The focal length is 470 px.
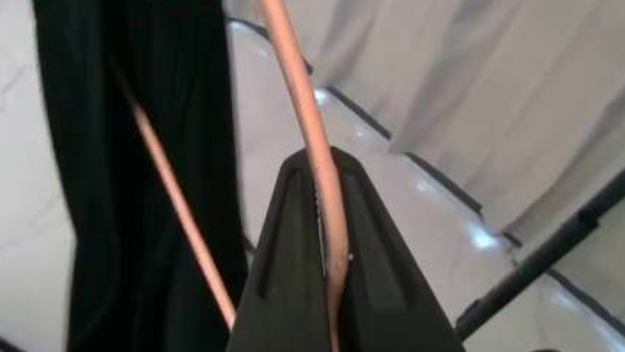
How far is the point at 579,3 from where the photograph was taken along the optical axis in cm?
117.7

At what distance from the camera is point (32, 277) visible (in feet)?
3.420

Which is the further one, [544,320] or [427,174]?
[427,174]

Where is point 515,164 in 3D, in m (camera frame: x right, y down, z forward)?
(0.610, -0.035, 1.466)

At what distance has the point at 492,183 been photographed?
1.529 m

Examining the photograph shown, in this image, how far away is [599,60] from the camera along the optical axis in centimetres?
119.3

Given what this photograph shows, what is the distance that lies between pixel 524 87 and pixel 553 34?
6.43 inches

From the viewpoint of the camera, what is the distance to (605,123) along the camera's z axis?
47.65 inches

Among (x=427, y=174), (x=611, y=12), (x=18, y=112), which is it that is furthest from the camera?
(x=427, y=174)

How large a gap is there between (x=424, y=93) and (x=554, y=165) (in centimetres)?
43.4

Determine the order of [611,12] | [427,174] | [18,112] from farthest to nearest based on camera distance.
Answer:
[427,174] > [18,112] > [611,12]

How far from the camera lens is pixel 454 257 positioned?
1444 millimetres

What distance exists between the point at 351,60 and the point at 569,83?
2.372ft

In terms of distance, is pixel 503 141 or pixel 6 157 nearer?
pixel 6 157

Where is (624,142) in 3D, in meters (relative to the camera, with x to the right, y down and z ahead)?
(0.753, -0.081, 1.188)

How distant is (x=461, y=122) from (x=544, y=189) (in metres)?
0.329

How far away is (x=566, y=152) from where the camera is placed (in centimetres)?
130.6

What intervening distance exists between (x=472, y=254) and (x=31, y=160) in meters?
1.314

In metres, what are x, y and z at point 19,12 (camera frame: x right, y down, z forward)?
(-1.068, -0.598, 1.629)

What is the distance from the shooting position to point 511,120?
1.429 metres

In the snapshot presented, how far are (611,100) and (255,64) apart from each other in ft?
3.844

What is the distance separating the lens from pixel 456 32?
140.4cm

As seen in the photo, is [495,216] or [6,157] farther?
[495,216]
